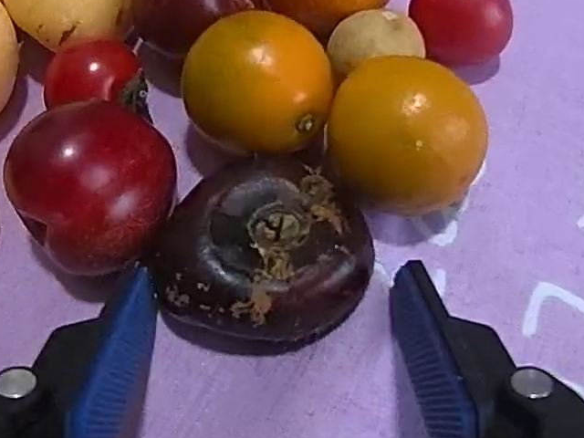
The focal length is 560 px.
- Which of the image's two halves, right or left, should you print if you want the red plum in the print?
= left
- Which side of the frame, left or right, would you cut away to lose the red plum while keeping the dark purple fruit at pixel (x=267, y=249)?
= left
- From the camera's view, the orange-yellow fruit at pixel (x=406, y=135) is not on which side of the dark purple fruit at pixel (x=267, y=249): right or left?
= left
- Suppose you tipped the photo onto its side so its top edge faced right. Which of the orange-yellow fruit at pixel (x=406, y=135) or the dark purple fruit at pixel (x=267, y=249) would sit nearer the left edge?
= the dark purple fruit
